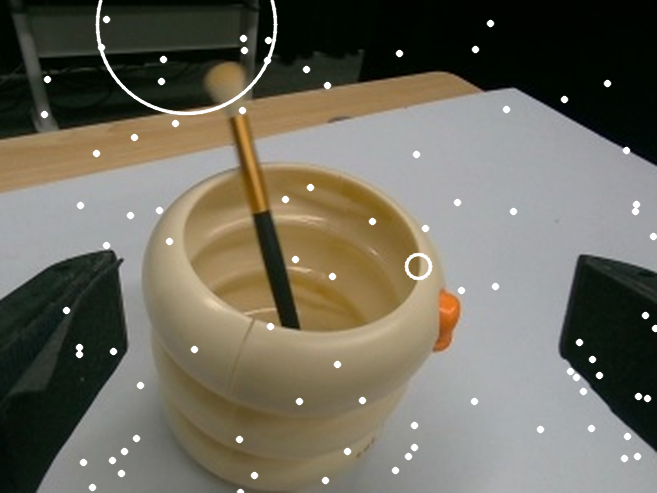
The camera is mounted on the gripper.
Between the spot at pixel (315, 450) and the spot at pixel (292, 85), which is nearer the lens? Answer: The spot at pixel (315, 450).
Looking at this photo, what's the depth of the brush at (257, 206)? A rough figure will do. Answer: 15 cm.
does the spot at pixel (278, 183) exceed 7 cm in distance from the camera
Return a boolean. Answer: True
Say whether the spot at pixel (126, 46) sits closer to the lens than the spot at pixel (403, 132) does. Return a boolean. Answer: False
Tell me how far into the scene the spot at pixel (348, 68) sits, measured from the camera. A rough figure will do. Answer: 237 cm.
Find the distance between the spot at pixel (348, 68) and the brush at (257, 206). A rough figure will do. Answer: 241 cm.
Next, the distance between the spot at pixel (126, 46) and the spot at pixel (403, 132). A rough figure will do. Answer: 136 cm.
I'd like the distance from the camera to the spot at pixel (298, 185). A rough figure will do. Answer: 19 cm.
